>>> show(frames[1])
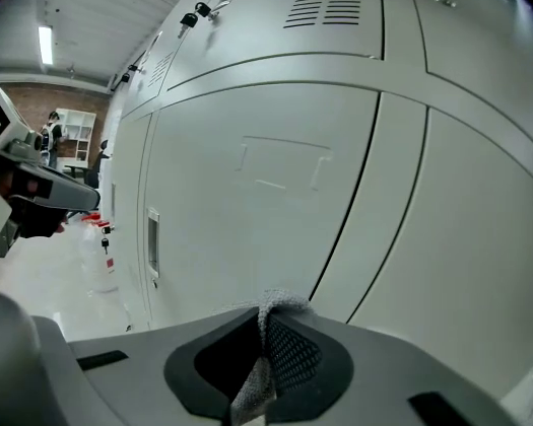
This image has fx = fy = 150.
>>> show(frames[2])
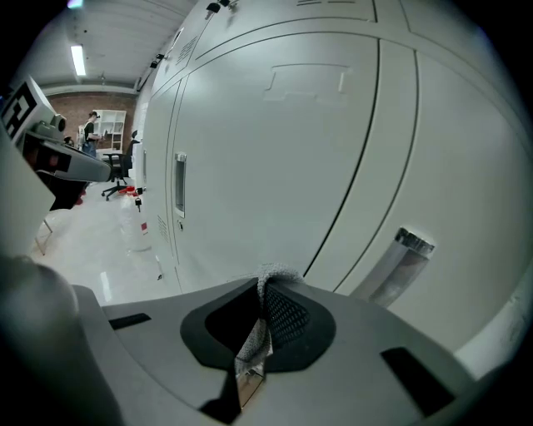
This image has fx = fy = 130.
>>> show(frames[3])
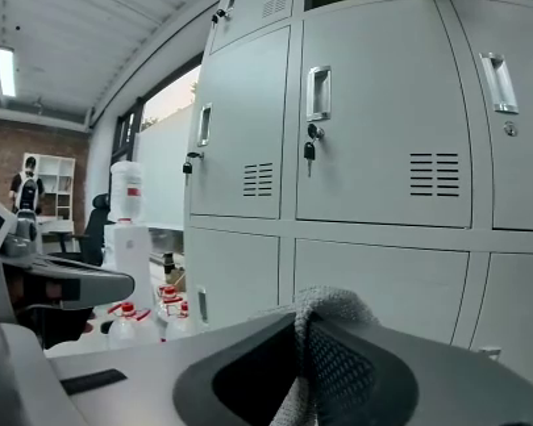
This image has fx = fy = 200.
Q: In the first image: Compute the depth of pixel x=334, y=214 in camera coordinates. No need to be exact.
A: 89 mm
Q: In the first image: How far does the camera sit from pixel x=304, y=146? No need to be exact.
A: 95 mm
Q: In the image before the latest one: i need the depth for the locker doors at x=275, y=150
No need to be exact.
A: 95 mm
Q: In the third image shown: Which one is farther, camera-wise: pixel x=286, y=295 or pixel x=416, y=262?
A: pixel x=286, y=295
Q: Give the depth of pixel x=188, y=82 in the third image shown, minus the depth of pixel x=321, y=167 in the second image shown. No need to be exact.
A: 1964 mm
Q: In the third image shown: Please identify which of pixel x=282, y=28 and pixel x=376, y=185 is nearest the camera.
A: pixel x=376, y=185
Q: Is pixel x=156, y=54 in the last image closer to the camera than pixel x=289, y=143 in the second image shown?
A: no
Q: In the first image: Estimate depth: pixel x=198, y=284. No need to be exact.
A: 152 mm
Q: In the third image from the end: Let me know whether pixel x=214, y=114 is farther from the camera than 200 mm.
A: no
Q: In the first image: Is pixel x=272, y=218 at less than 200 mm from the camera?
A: yes
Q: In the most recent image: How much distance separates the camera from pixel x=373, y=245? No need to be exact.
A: 257 mm
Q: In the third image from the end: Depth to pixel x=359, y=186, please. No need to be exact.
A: 81 mm
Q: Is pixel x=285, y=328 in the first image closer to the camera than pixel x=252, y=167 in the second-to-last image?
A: yes
